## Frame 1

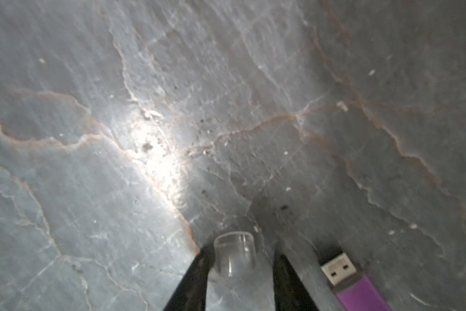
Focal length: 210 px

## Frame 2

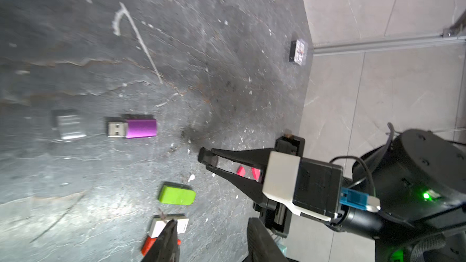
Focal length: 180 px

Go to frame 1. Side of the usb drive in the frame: right.
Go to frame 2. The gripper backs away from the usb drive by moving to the right.
